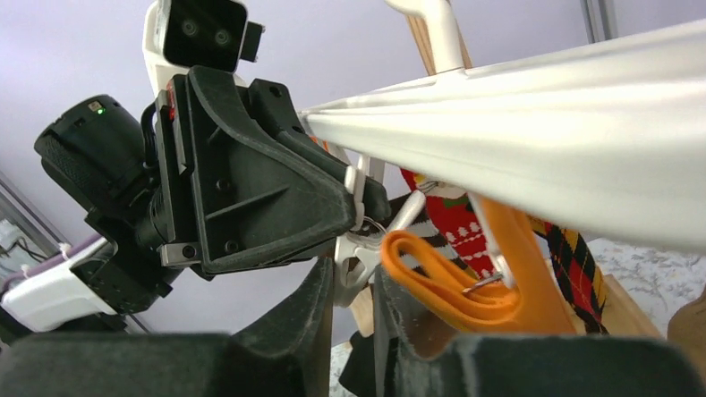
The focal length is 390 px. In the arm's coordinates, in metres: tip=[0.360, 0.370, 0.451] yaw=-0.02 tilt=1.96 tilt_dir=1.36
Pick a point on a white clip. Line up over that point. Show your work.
White clip: pixel (355, 261)
Spot straight below the gripper: (355, 266)
Error right in the picture ≈ -0.001 m
Error up in the picture ≈ 0.006 m
Picture right, in the arm's axes = (cos(yaw), sin(yaw)) = (cos(-0.02), sin(-0.02)) = (1.000, -0.020)
Picture up, in the arm's axes = (-sin(yaw), cos(yaw)) = (0.020, 1.000)
Move = error right × picture right + error up × picture up = -0.001 × (1.000, -0.020) + 0.006 × (0.020, 1.000) = (-0.001, 0.006) m
Goal = tip + move = (0.360, 0.370) + (-0.001, 0.006) = (0.359, 0.376) m
Distance to move = √((-0.001)² + 0.006²) = 0.006 m
Lined up to begin with (within 0.02 m)? 0.006 < 0.02, so yes
